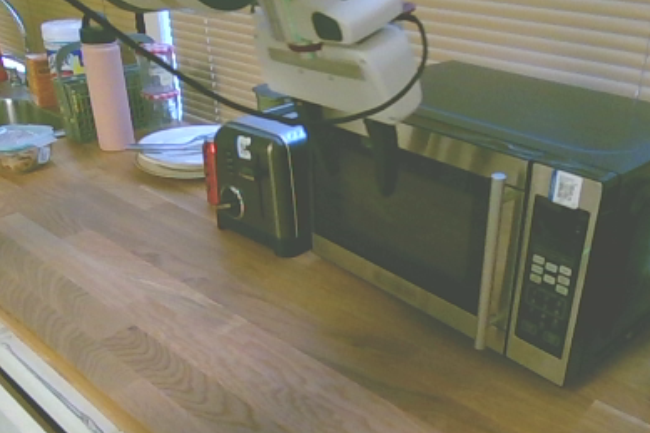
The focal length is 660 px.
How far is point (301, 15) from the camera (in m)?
0.547
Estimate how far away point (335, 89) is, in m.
0.613
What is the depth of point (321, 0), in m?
0.537
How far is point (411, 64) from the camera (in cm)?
55.7
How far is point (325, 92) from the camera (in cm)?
62.9
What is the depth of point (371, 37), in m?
0.539
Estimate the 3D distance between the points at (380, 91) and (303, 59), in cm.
10.7
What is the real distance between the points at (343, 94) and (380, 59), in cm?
7.8
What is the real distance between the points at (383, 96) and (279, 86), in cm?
16.5
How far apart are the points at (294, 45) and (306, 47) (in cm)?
1.5
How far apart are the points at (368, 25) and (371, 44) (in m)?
0.015
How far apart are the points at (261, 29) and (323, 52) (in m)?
0.089
